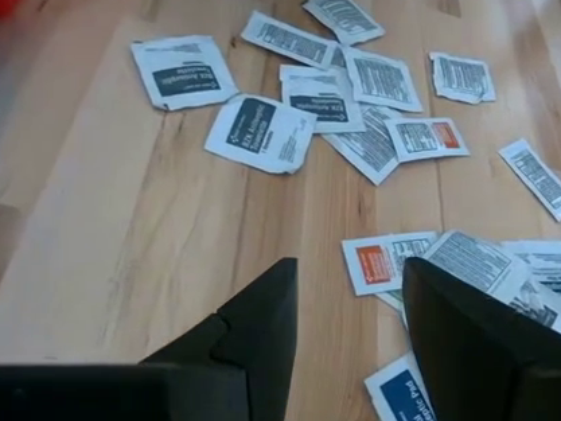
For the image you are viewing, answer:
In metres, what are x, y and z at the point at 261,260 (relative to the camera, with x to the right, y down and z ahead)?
(-0.009, 0.026, 0.226)

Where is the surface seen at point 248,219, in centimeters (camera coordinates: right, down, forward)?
(-1.7, 0.5, 23.6)

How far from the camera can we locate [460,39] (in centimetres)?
35.7

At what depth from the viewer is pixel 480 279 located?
0.231 m

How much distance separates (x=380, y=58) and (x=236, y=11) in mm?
110

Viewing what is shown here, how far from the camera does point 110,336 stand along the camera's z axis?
19.5 cm

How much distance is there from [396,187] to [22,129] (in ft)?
0.688

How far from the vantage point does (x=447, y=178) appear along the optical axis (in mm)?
279

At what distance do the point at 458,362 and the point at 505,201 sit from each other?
24.1 centimetres

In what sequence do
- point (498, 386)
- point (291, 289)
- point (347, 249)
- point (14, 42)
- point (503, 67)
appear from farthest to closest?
point (503, 67) → point (14, 42) → point (347, 249) → point (291, 289) → point (498, 386)

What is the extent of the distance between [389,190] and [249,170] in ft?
0.284

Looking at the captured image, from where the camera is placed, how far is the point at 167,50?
27.9 centimetres

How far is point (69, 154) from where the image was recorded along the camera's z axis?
23.3cm

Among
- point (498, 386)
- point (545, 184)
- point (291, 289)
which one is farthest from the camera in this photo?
point (545, 184)

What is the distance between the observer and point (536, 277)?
0.792 feet

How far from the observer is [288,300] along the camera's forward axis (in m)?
0.085

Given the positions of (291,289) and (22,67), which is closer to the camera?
(291,289)

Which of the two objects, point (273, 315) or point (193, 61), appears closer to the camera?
point (273, 315)

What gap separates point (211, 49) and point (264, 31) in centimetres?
4.2

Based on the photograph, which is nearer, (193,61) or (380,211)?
(380,211)

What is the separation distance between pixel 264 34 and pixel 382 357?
224mm

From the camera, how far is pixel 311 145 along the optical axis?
268 mm

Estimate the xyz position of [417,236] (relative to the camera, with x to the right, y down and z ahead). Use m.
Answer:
(0.081, 0.015, 0.251)
